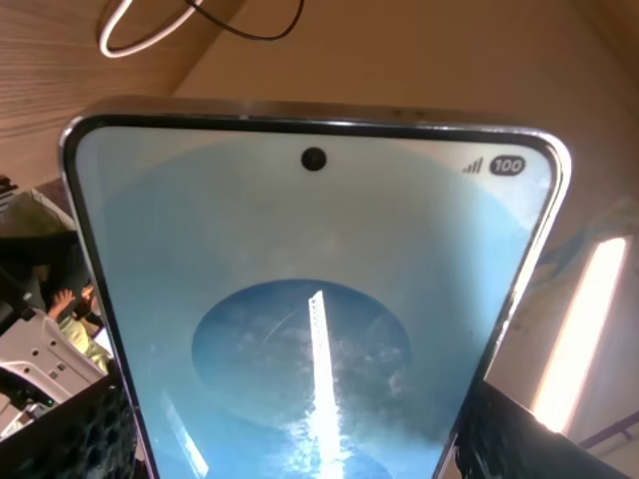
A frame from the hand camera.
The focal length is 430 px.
What left/right and up/down correction puts the phone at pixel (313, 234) dead ahead of the jaws?
Answer: 0.3 centimetres to the right, 4.2 centimetres up
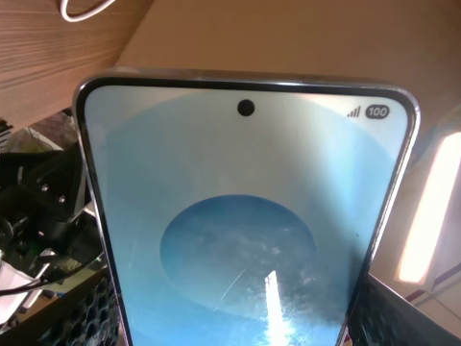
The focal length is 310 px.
What left/right and up/down correction puts the phone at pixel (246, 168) dead ahead of the jaws?
Answer: 0.3 centimetres to the right, 4.2 centimetres up
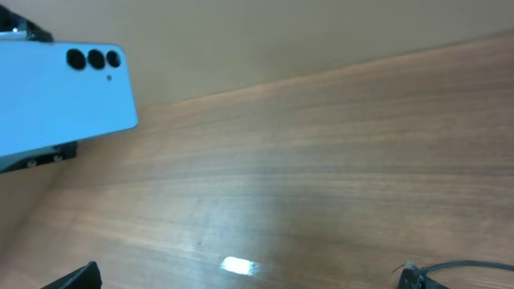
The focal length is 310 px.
What left/right and up/down correction puts the phone dead ahead of the jaws?
Answer: 14.1 centimetres to the left, 3.2 centimetres up
